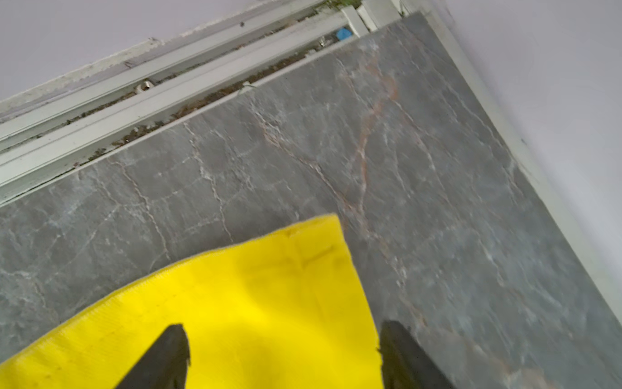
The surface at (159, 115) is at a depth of 0.17 m.
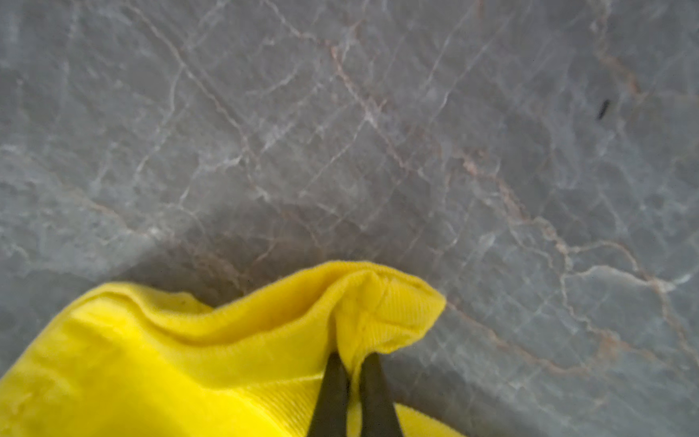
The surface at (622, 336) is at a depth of 0.10 m.
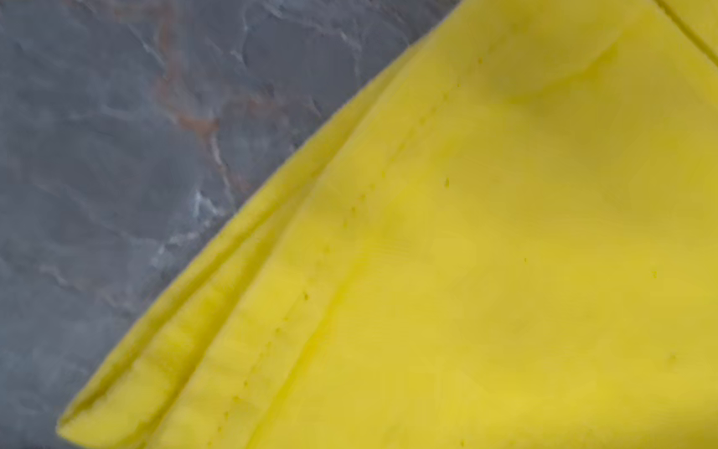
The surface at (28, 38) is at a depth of 0.17 m.
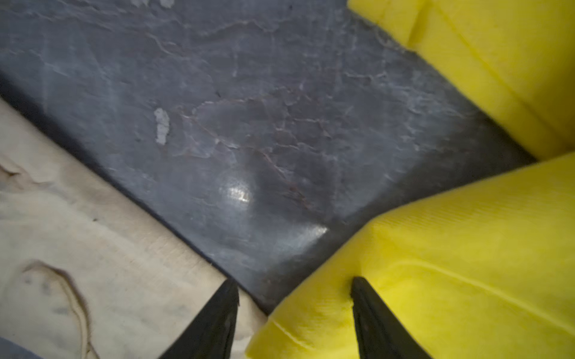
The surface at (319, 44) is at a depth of 0.08 m.
